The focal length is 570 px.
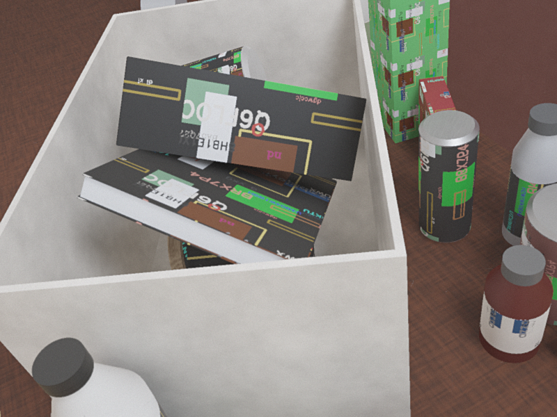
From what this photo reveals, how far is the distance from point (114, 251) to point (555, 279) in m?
0.39

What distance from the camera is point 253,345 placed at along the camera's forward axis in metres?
0.36

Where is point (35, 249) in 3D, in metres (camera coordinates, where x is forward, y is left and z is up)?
(0.408, 0.175, -0.029)

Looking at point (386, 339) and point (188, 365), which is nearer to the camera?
point (386, 339)

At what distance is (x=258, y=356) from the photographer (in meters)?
0.37

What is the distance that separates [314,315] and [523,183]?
280mm

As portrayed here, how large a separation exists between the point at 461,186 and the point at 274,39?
25.7 centimetres

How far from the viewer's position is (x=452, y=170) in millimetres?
517

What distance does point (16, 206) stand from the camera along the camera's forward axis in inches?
15.40

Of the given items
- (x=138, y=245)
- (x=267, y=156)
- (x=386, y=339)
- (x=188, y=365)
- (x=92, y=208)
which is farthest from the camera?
(x=138, y=245)

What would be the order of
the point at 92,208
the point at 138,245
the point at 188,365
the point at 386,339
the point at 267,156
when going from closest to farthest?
the point at 386,339 < the point at 188,365 < the point at 267,156 < the point at 92,208 < the point at 138,245

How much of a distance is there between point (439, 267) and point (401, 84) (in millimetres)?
228

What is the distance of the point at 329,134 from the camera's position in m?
0.47

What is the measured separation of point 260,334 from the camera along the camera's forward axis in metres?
0.35

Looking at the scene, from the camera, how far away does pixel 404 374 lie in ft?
1.25

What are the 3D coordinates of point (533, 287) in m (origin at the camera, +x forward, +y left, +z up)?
(0.427, -0.192, -0.059)

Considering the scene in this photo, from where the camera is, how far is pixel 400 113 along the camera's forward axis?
69.1 centimetres

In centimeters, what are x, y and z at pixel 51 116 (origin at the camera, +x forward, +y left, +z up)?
(92.1, 37.0, 15.0)

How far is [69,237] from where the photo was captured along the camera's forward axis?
45.9 centimetres

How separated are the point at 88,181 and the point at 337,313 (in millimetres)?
186

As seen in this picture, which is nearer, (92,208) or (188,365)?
(188,365)

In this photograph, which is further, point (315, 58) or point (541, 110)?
point (315, 58)

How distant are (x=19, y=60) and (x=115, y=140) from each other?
2.207 feet
